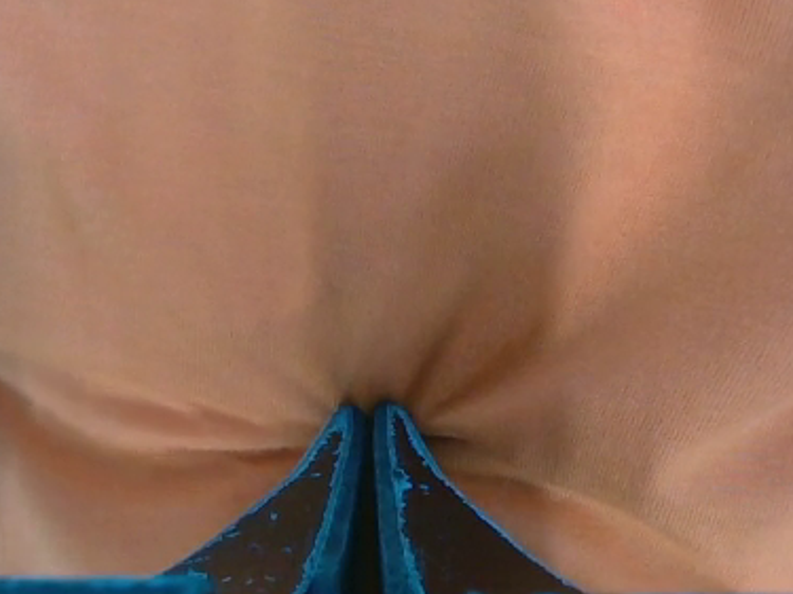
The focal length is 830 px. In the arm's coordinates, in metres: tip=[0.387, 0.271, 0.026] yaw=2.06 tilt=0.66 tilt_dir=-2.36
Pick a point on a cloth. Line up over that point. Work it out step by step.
Cloth: at (618, 134)
Where the gripper would land: (370, 423)
Error right in the image ≈ 0.039 m
Error up in the image ≈ 0.052 m
Image right, in the arm's axes = (cos(yaw), sin(yaw)) = (cos(2.06), sin(2.06)) = (-0.470, 0.883)
Image up, in the arm's axes = (-sin(yaw), cos(yaw)) = (-0.883, -0.470)
Move = error right × image right + error up × image up = 0.039 × (-0.470, 0.883) + 0.052 × (-0.883, -0.470) = (-0.064, 0.010) m
Target = tip + move = (0.387, 0.271) + (-0.064, 0.010) = (0.323, 0.281) m
Distance to move = √((-0.064)² + 0.010²) = 0.065 m
Lined up before the move (within 0.02 m)? 0.065 ≥ 0.02, so no
